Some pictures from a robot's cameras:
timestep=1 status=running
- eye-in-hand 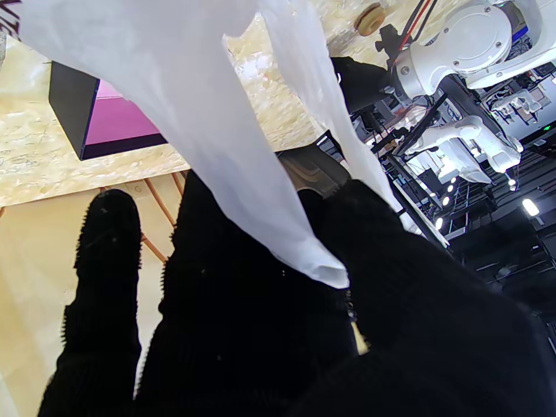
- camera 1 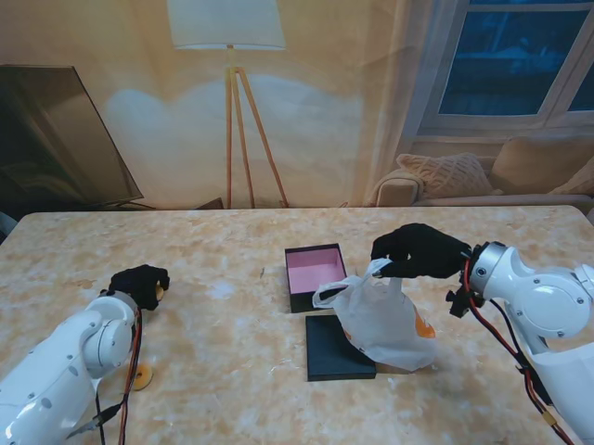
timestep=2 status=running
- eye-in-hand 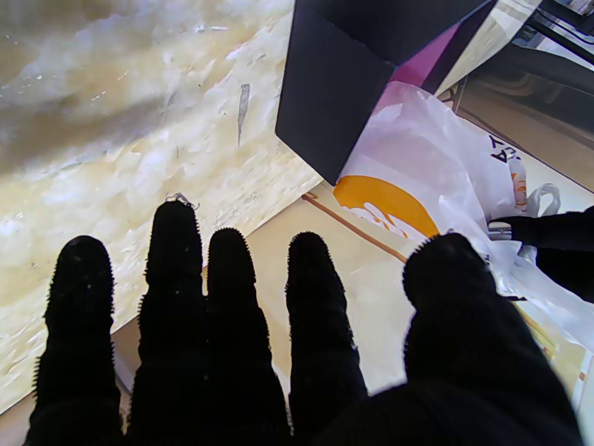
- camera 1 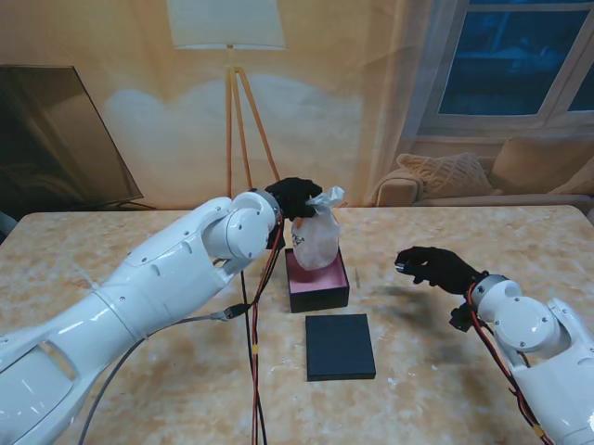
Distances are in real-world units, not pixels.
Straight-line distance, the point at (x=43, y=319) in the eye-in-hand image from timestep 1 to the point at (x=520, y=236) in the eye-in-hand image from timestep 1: 4.41m.
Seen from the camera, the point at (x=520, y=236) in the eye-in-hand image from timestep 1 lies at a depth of 3.64m.
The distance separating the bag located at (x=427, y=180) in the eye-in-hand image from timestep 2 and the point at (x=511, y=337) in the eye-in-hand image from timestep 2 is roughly 0.20m.
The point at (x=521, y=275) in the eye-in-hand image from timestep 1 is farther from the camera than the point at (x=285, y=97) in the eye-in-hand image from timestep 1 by 2.70m.
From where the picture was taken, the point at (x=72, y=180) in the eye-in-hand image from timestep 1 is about 0.46m away.
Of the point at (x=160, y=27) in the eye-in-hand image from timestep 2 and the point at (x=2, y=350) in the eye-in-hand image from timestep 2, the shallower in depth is the point at (x=160, y=27) in the eye-in-hand image from timestep 2.
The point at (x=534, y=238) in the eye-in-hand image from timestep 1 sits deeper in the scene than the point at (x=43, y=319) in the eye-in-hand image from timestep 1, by 3.13m.
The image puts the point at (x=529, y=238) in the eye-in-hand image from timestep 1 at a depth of 3.56m.
